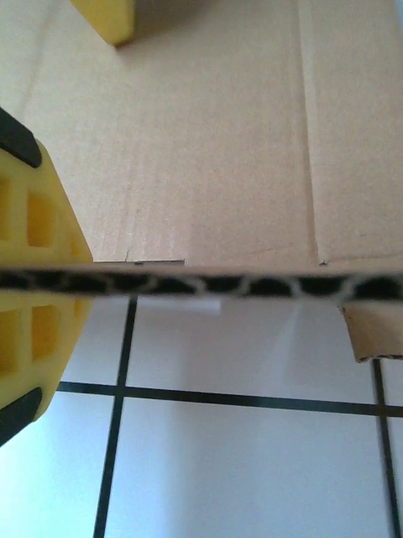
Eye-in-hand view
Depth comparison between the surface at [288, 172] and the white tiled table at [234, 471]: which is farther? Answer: The surface at [288, 172]
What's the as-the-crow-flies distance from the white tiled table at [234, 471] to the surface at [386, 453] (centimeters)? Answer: 5.4 centimeters
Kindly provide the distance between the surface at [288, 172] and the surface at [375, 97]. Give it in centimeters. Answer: 6.7 centimeters
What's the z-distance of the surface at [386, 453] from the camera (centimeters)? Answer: 11.6 centimeters
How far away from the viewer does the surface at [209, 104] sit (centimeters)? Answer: 18.1 centimeters
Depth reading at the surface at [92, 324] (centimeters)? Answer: 14.3 centimeters
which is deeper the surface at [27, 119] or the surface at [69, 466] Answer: The surface at [27, 119]
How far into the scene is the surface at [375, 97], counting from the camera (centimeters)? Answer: 17.2 centimeters
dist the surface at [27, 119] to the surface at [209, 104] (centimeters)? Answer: 10.6 centimeters
